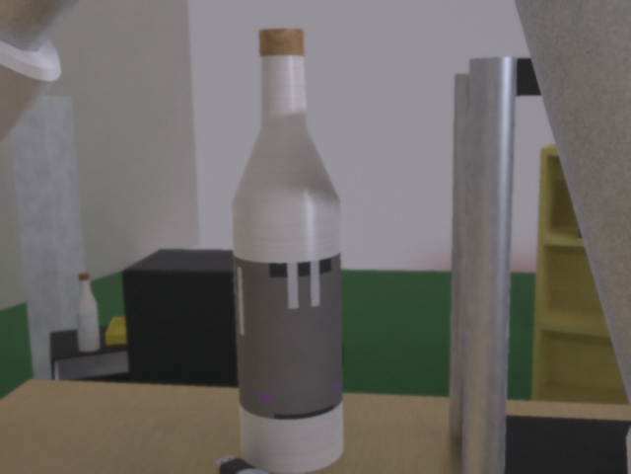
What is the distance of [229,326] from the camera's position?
158.7 centimetres

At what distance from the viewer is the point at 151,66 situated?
5316 mm

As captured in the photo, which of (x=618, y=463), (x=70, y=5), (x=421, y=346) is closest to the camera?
(x=70, y=5)

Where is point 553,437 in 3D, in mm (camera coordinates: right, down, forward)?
(169, 142, 517)

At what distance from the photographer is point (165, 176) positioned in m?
5.54

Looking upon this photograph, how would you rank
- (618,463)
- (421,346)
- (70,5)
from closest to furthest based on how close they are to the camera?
(70,5), (618,463), (421,346)

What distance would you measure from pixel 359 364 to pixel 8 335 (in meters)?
1.85

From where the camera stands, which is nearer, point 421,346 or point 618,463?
point 618,463

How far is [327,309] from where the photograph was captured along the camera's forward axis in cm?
49.8

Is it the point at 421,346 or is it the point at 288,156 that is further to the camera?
the point at 421,346

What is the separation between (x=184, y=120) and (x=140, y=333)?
4308mm

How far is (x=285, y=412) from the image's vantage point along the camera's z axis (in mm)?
498

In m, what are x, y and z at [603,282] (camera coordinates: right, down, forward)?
(0.061, 0.010, 0.155)

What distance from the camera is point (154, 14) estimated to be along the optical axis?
5.31 m

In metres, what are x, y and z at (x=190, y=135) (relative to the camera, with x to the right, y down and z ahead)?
(-0.996, -0.807, 5.816)

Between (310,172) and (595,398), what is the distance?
76.91 inches

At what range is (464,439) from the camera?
35.1cm

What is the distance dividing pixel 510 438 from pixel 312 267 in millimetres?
190

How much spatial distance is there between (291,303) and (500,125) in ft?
0.70

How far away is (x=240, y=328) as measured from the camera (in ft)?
1.67

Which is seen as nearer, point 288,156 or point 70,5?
point 70,5

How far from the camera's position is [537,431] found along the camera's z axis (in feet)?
1.73

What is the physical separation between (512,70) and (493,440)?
170 millimetres
